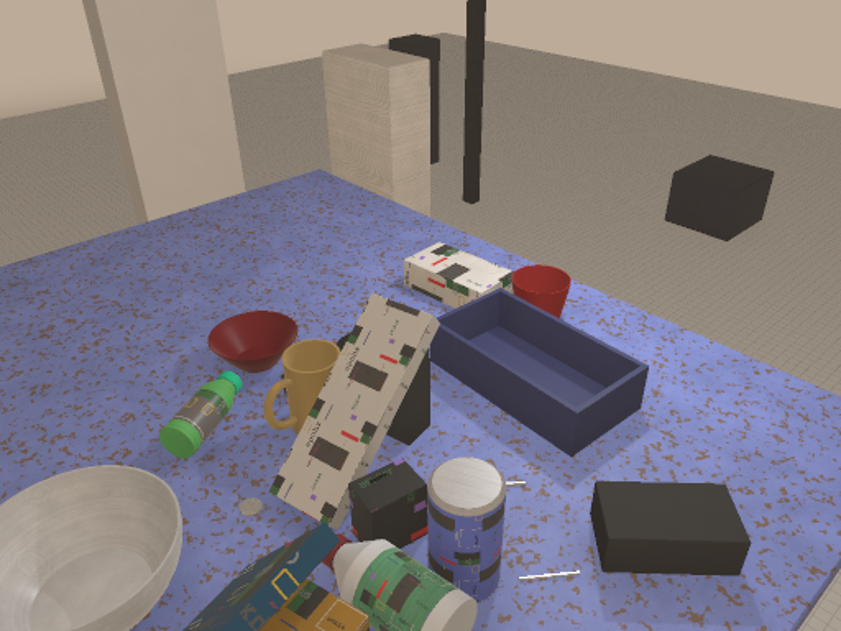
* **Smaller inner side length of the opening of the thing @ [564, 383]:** 0.12 metres
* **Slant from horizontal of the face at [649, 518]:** 0°
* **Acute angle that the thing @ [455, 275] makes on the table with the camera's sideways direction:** 43°
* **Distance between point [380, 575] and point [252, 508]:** 0.20 metres
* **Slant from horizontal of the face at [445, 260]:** 0°
